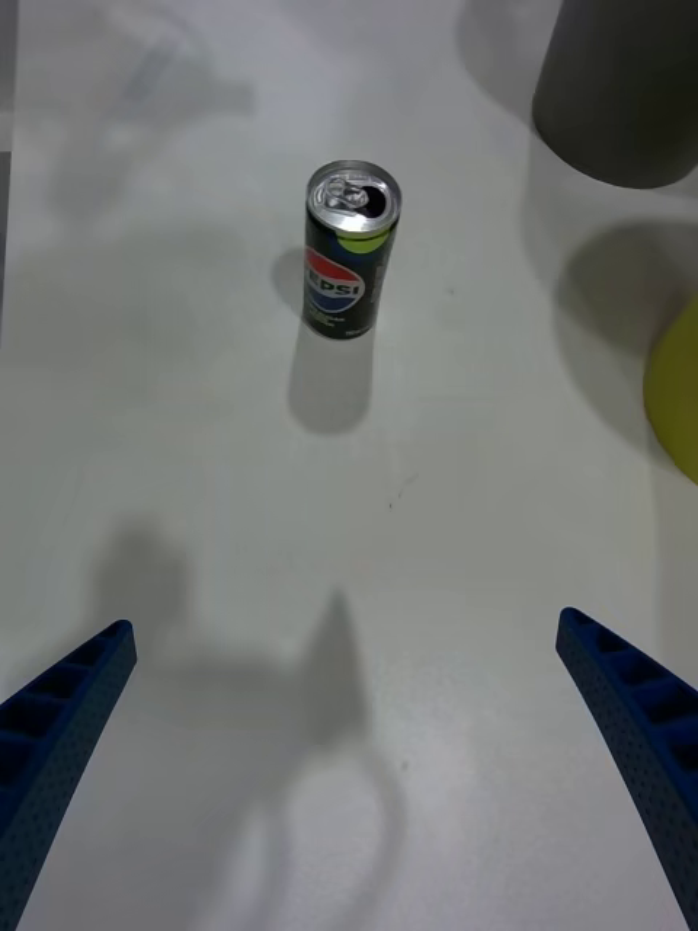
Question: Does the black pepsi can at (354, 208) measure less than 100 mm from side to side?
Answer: yes

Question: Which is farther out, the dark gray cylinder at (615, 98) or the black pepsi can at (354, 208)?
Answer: dark gray cylinder

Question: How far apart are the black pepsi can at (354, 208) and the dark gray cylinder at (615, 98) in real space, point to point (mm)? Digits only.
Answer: 261

